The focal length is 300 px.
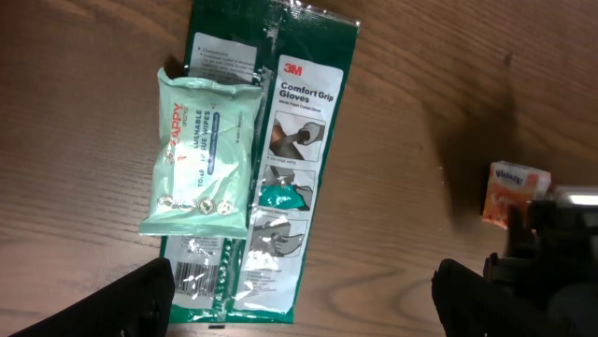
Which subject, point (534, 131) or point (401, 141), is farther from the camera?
point (534, 131)

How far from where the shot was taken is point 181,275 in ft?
0.886

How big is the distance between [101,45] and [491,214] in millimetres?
426

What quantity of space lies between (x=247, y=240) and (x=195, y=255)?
0.047m

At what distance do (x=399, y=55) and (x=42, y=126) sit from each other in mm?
311

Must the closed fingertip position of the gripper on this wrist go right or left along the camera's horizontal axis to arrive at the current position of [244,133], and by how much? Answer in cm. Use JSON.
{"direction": "left", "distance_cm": 4.4}

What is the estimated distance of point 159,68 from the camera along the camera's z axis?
9.47 inches

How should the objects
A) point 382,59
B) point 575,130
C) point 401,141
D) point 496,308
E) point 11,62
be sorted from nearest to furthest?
point 496,308
point 11,62
point 382,59
point 401,141
point 575,130

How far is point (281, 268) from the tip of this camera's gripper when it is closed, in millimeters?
208

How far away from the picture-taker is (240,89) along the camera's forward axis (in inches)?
9.42

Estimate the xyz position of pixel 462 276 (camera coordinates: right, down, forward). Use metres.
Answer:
(0.043, 0.028, 0.080)

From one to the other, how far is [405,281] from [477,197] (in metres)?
0.135

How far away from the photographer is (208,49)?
238mm

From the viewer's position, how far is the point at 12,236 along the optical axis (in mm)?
238

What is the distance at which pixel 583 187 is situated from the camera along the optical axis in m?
0.419

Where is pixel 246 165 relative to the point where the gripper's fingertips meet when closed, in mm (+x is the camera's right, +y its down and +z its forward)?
(-44, -37, 150)

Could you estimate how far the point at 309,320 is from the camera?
1.109 ft

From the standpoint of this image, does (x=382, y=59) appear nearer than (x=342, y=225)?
Yes

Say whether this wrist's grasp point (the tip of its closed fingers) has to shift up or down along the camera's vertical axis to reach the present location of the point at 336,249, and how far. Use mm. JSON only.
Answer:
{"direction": "down", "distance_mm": 52}

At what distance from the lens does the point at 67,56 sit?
8.75 inches

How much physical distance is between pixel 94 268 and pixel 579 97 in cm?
57.1

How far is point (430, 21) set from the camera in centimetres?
29.8

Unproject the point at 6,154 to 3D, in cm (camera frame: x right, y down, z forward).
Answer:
(-22.2, -1.1, 22.5)

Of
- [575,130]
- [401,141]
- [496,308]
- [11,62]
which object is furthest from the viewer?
[575,130]

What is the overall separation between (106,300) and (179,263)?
0.216 meters

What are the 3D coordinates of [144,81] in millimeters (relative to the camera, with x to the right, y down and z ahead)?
(-126, -69, 240)
